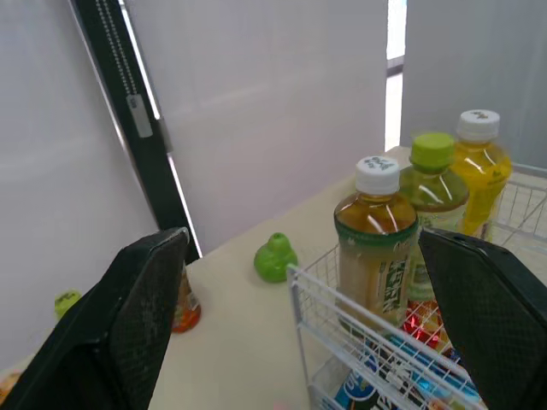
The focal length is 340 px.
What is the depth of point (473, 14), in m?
0.841
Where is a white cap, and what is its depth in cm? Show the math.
Location: (377, 172)
Edges: (355, 175), (398, 175)
Size in pixels = 398 − 355 = 43 px
True size ≈ 2.8 cm
Depth = focal length × true size / size in pixels = 340 × 2.8 / 43 = 22.1 cm
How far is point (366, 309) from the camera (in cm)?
26.2
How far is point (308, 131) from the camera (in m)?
0.911
